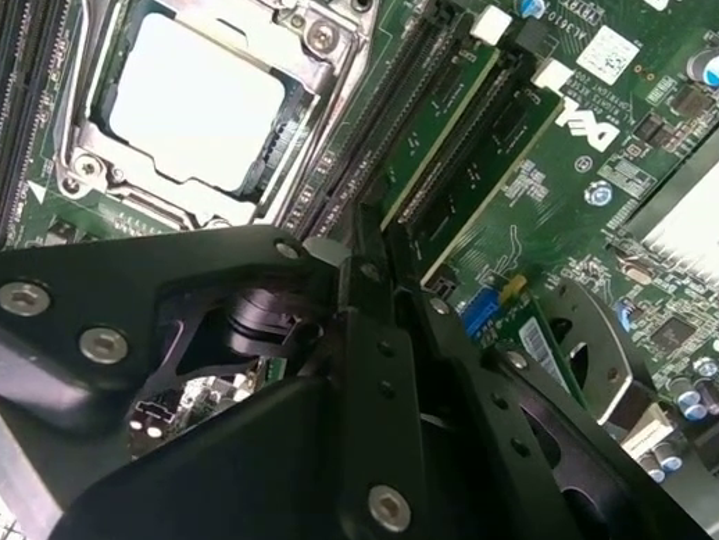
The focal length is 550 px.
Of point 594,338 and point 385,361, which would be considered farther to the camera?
point 594,338

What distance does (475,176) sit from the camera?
0.155m

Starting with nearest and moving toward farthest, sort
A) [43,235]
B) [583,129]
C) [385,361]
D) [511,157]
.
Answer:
[385,361] < [511,157] < [583,129] < [43,235]

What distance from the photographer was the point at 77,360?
67mm

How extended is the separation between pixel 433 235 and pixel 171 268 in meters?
0.091

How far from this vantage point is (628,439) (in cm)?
21.4

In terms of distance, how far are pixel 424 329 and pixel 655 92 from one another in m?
0.104

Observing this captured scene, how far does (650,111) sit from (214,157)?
129 millimetres

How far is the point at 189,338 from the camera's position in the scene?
0.102m

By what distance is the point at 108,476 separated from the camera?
0.061 m

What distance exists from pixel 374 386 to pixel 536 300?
10.2 cm

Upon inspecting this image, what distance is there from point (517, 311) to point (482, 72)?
0.075m

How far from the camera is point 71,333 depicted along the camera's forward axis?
0.070 m

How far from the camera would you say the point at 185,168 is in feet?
0.546

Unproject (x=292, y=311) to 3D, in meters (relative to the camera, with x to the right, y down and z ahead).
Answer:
(-0.014, 0.009, 0.116)

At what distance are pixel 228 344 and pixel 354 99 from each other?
0.275ft

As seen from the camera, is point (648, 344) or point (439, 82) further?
point (648, 344)

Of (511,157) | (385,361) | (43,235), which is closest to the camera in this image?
(385,361)

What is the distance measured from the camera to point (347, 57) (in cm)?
15.2

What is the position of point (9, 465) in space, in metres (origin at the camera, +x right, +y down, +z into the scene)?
(-0.043, 0.024, 0.065)

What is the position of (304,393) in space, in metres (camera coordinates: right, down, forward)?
(-0.009, 0.019, 0.087)

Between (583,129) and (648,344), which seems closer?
(583,129)

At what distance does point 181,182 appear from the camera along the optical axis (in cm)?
17.0
